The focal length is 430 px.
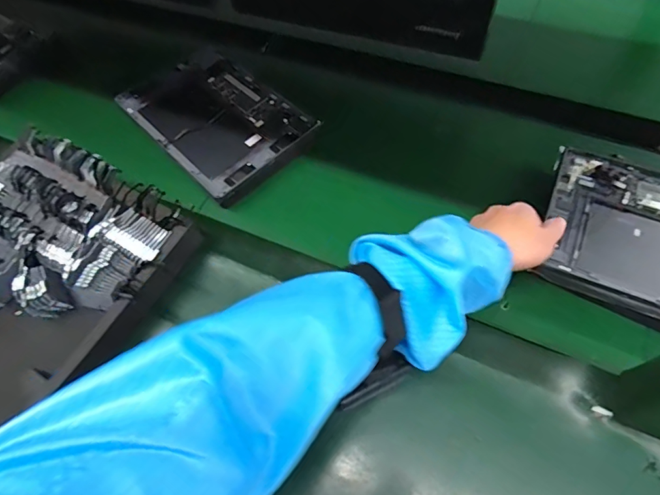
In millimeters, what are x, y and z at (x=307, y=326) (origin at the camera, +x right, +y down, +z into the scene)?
(-14, 49, 268)

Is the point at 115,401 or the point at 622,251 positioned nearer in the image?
the point at 115,401

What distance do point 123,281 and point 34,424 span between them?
0.252 m

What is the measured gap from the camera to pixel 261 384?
262 mm

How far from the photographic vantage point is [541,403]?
392 millimetres

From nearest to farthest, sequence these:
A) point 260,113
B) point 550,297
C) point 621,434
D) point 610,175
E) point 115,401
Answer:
point 115,401, point 621,434, point 550,297, point 610,175, point 260,113

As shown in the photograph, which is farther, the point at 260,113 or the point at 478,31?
the point at 260,113

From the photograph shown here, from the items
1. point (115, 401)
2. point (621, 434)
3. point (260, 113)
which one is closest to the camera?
point (115, 401)

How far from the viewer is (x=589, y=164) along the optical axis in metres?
0.494

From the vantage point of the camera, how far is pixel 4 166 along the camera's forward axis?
1.710 ft

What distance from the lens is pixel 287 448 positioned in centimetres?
27.8

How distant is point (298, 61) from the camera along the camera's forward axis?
73.2cm

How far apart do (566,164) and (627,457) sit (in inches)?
11.90

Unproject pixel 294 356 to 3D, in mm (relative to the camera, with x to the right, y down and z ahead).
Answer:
(-21, 66, 263)

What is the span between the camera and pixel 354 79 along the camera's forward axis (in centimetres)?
79.3

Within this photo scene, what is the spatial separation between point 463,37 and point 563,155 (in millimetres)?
189

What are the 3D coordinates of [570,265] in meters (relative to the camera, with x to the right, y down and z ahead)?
(0.242, 0.018, 0.438)

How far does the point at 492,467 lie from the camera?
0.376m

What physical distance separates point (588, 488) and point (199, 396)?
332 millimetres

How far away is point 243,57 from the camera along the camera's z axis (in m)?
0.673

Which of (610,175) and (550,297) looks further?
(610,175)

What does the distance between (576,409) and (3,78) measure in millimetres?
879

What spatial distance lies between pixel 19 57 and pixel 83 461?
771 millimetres
